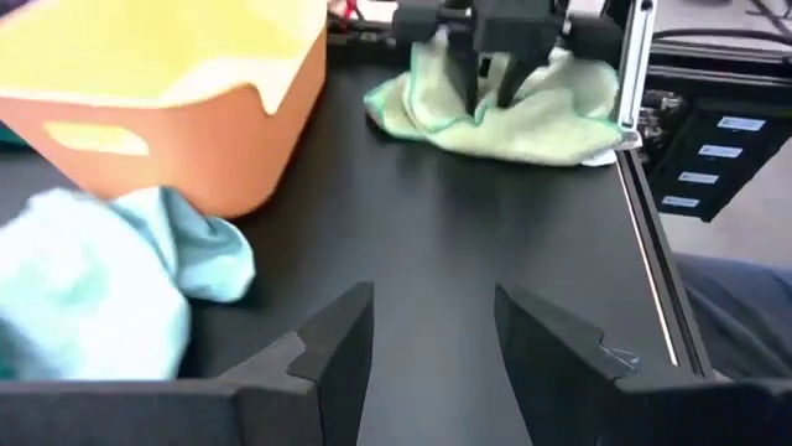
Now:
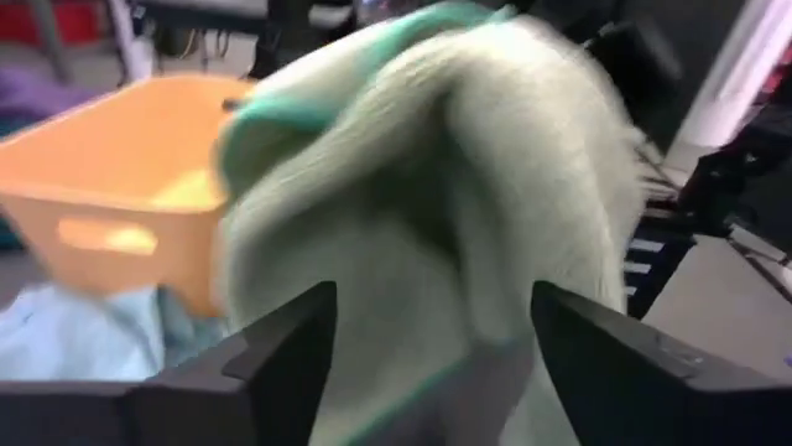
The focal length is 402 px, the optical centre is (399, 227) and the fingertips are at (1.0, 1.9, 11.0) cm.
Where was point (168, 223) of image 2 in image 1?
[151, 119]
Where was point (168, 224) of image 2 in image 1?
[151, 121]
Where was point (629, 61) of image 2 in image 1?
out of view
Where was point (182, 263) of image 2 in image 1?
[181, 160]
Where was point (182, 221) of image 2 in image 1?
[164, 116]
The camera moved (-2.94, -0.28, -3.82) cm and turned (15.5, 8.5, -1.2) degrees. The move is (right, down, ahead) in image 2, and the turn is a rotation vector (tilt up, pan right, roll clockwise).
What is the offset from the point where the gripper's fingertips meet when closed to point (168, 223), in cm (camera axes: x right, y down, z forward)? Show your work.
Same point in image 1: (151, 119)
Lens distortion: small
Without the rotation = (151, 119) rotated by (-15.5, -8.5, 1.2) degrees = (73, 219)
Parallax in x = 73 - 168 = -95 px
Pixels from centre = 73 - 399 = -326 px
Depth = (focal length * move right - pixels from centre * move ahead) / parallax = (402 * (-2.94) - (-326) * (-3.82)) / (-95) = (-1181.88 - 1245.32) / (-95) = -2427.2 / (-95) = 25.5 cm
Right of the camera = (x - centre x) * depth / focal length = (168 - 399) * 25.5 / 402 = -14.7 cm
Down from the camera = (y - centre y) * depth / focal length = (223 - 227) * 25.5 / 402 = -0.3 cm
From the fingertips = (right, down, depth) - fingertips = (-14.7, -0.3, 25.5) - (1.0, 1.9, 11.0) = (-15.7, -2.2, 14.5) cm
If I closed now, would that point be between the fingertips? no
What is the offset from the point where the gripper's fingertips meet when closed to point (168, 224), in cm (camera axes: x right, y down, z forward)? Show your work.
Same point in image 1: (151, 121)
Lens distortion: small
Without the rotation = (151, 121) rotated by (-15.5, -8.5, 1.2) degrees = (73, 221)
Parallax in x = 73 - 168 = -95 px
Pixels from centre = 73 - 399 = -326 px
Depth = (focal length * move right - pixels from centre * move ahead) / parallax = (402 * (-2.94) - (-326) * (-3.82)) / (-95) = (-1181.88 - 1245.32) / (-95) = -2427.2 / (-95) = 25.5 cm
Right of the camera = (x - centre x) * depth / focal length = (168 - 399) * 25.5 / 402 = -14.7 cm
Down from the camera = (y - centre y) * depth / focal length = (224 - 227) * 25.5 / 402 = -0.2 cm
From the fingertips = (right, down, depth) - fingertips = (-14.7, -0.2, 25.5) - (1.0, 1.9, 11.0) = (-15.7, -2.1, 14.5) cm
If I closed now, would that point be between the fingertips? no
